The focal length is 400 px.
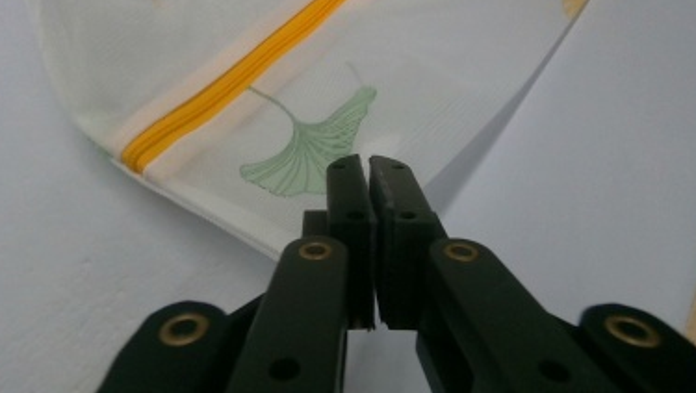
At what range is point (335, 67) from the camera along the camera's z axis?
177mm

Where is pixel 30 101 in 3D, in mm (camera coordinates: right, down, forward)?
(-127, -38, 157)

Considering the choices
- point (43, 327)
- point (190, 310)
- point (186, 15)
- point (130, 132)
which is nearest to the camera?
point (190, 310)

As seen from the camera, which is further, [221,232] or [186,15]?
[186,15]

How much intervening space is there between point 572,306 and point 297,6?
165 mm

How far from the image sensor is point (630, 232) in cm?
14.8

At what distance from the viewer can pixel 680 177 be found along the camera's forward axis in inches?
6.20

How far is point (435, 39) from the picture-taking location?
18.2cm

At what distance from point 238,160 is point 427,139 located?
7.4cm

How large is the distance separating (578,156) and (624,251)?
39mm

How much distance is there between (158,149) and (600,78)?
0.183m

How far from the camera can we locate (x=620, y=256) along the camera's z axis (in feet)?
0.473

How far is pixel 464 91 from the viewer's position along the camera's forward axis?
0.170 meters

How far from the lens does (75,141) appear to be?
151 mm

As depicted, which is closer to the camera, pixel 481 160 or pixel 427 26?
pixel 481 160

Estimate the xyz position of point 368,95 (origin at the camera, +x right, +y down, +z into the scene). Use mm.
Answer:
(8, -43, 172)

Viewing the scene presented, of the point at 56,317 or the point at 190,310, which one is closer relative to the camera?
the point at 190,310

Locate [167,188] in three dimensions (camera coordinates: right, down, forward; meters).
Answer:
(-0.066, -0.003, 0.144)

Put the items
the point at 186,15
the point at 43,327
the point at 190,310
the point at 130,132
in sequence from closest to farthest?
the point at 190,310 < the point at 43,327 < the point at 130,132 < the point at 186,15

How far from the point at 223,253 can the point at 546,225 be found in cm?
11.6

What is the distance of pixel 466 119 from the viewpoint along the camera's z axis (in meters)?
0.164

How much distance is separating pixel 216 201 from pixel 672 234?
0.544 ft

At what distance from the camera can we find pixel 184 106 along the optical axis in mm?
162
